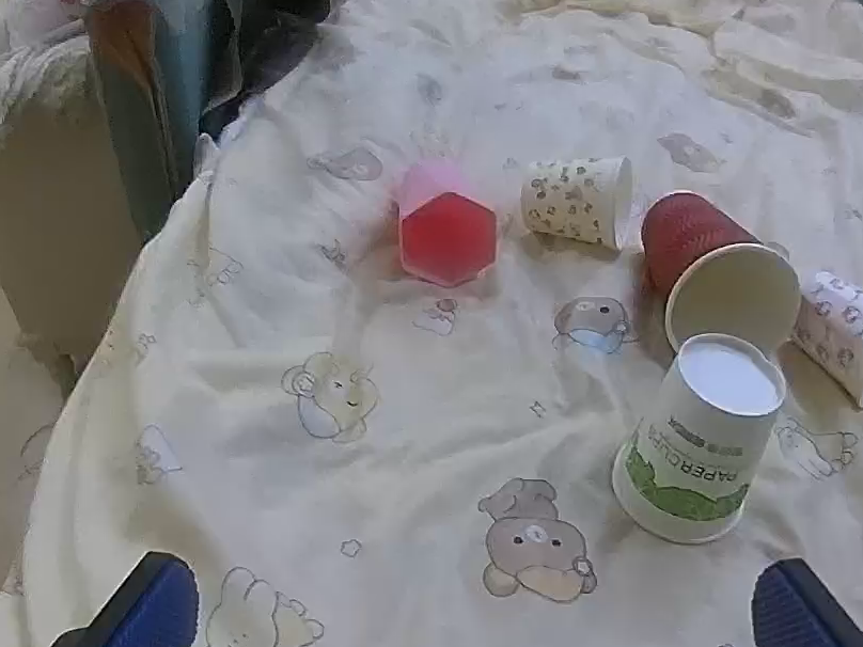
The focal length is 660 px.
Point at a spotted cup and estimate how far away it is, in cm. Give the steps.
Pixel: (577, 202)
Edge pixels: (526, 182), (628, 207)
Apparent size = √((628 - 526)² + (207 - 182)²) = 105 px
Physical size ≈ 7.4 cm
Distance from the camera = focal length × physical size / apparent size = 660 × 7.4 / 105 = 46.5 cm
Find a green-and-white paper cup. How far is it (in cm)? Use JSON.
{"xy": [700, 442], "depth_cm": 26.6}
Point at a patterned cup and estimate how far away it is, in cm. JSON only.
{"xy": [854, 330], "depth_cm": 34.5}
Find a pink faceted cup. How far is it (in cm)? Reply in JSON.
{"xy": [449, 229], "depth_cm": 40.8}
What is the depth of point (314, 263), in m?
0.399
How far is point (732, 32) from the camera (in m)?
0.956
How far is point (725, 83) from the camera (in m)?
0.800
